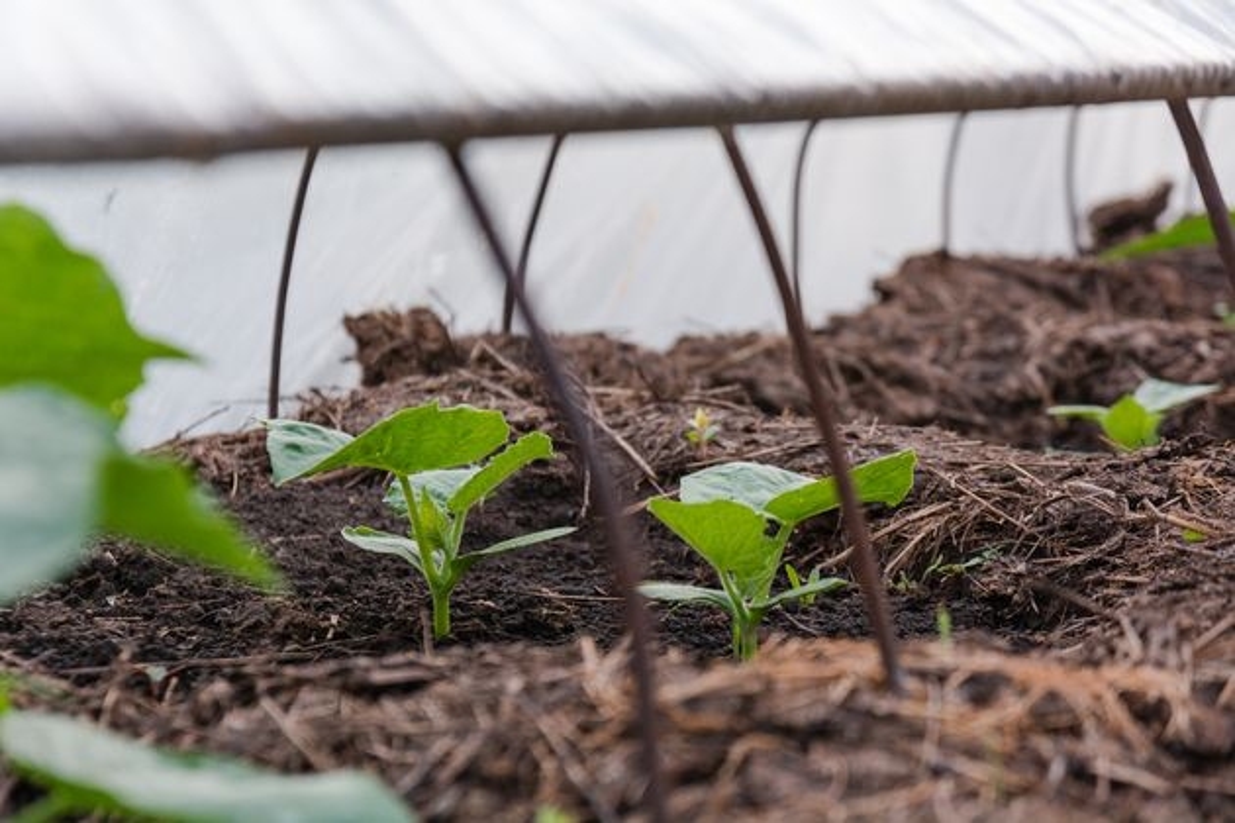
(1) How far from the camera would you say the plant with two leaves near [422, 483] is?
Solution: approximately 1.5 m
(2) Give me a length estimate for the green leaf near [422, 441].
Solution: approximately 0.1 m
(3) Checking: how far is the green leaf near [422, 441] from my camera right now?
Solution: approximately 1.4 m
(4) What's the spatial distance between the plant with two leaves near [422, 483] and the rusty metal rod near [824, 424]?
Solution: approximately 0.3 m
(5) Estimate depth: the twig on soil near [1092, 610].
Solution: approximately 1.3 m
